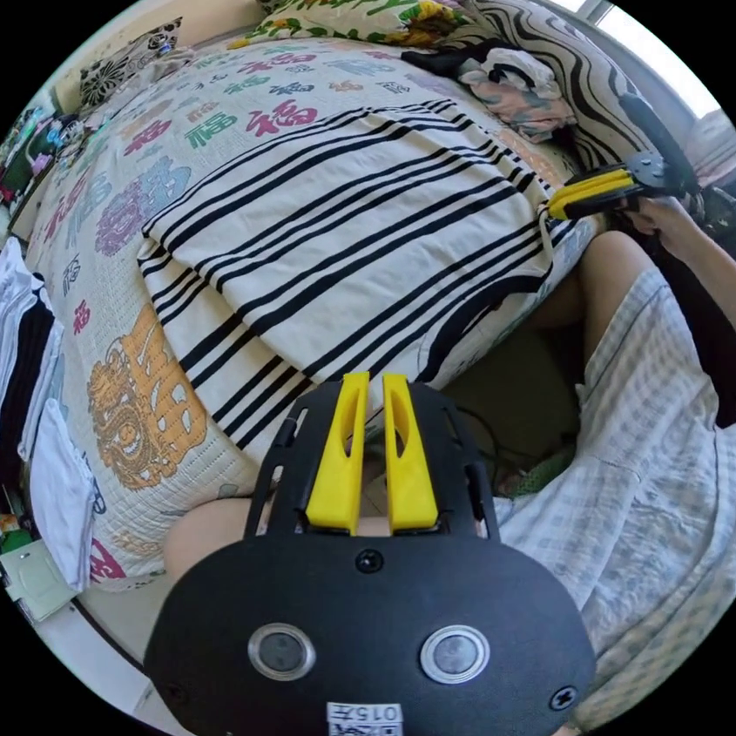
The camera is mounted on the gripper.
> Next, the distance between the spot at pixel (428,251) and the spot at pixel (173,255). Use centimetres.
My estimate is 22.9 cm.
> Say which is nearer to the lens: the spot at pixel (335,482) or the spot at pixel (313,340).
I'd say the spot at pixel (335,482).
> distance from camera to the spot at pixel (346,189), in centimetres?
It's 19.1 cm away.
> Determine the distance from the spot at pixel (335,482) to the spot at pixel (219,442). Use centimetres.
About 15.1 cm.
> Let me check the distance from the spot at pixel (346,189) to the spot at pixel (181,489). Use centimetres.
The distance is about 31.1 cm.
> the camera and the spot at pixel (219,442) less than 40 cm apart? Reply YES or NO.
YES.
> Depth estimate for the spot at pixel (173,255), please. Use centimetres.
Maybe 16.4 cm.
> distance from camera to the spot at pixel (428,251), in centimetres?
Its depth is about 19.3 cm.
